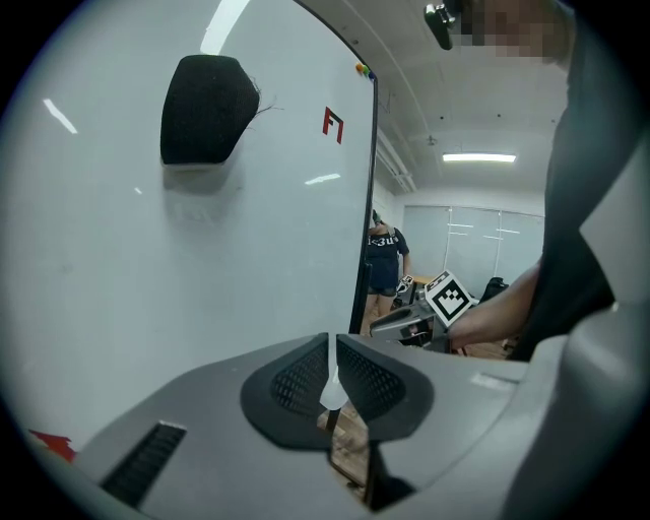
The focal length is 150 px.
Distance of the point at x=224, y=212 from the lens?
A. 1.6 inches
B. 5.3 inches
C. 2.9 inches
B
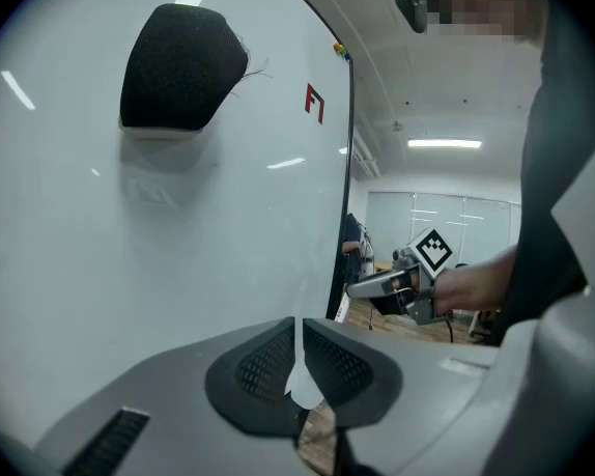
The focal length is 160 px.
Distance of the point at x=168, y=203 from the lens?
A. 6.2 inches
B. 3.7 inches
B
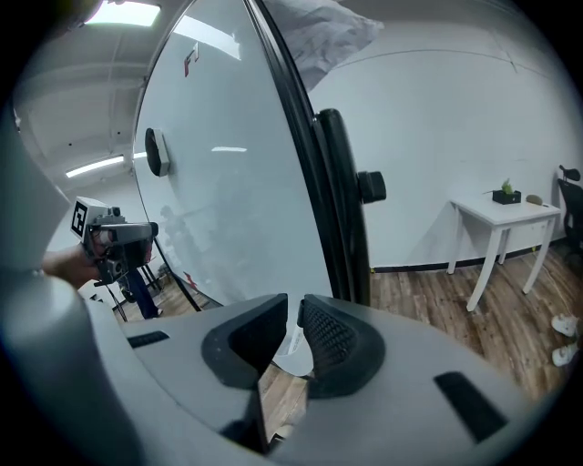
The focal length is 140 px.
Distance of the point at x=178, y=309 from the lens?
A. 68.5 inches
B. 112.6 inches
A
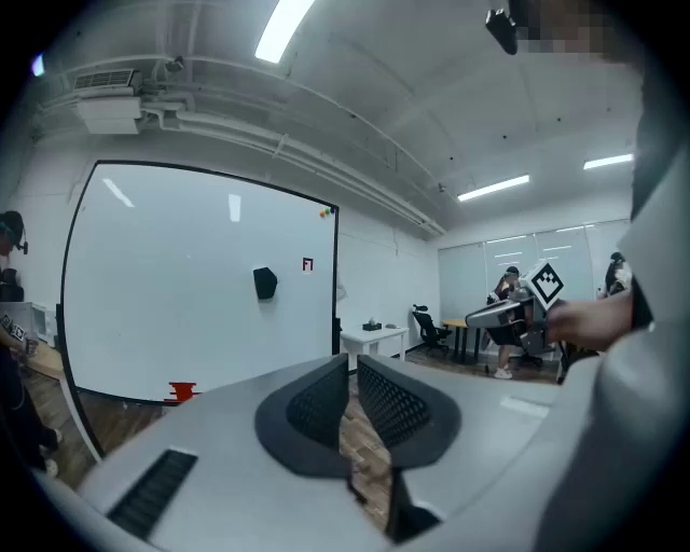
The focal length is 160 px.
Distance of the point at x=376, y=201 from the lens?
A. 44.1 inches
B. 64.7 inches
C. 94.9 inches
C
